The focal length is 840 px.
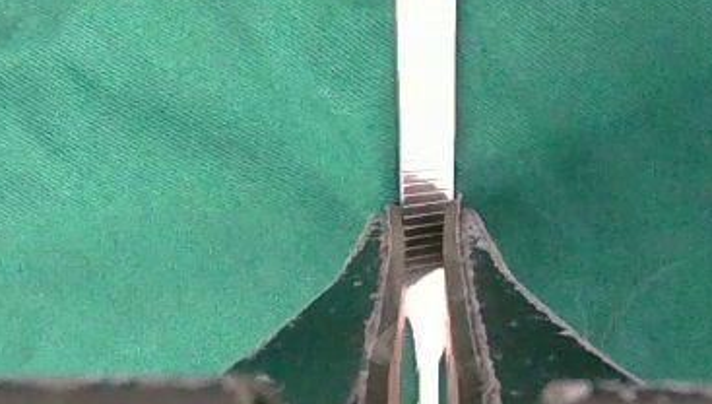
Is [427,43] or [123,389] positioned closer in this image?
[123,389]

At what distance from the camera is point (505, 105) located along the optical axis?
14.4cm

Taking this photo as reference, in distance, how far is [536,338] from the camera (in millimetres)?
87

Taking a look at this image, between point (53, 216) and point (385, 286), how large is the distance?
0.078 m

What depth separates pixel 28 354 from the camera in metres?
0.167

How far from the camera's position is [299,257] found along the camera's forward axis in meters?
0.156

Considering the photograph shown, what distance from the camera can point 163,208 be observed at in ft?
0.509

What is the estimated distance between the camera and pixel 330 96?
14.6cm

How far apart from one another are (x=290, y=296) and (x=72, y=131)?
0.159ft

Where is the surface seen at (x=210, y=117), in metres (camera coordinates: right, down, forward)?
(-0.025, -0.015, 0.149)

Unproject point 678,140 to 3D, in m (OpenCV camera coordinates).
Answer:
(0.057, -0.011, 0.144)

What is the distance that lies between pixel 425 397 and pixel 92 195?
0.070 metres

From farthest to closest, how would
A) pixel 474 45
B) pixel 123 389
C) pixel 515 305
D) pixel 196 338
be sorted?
1. pixel 196 338
2. pixel 474 45
3. pixel 515 305
4. pixel 123 389

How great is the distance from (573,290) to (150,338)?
0.080m

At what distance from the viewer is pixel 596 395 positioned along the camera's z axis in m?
0.034

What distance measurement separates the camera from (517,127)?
0.145 metres

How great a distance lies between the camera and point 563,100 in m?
0.143

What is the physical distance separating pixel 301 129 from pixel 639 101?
59mm

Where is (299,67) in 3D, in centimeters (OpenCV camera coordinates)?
(-0.9, -2.3, 14.5)

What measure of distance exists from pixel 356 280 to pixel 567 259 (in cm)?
5.9

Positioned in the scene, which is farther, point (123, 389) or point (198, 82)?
point (198, 82)

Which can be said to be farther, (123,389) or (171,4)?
(171,4)

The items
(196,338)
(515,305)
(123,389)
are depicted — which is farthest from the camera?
(196,338)
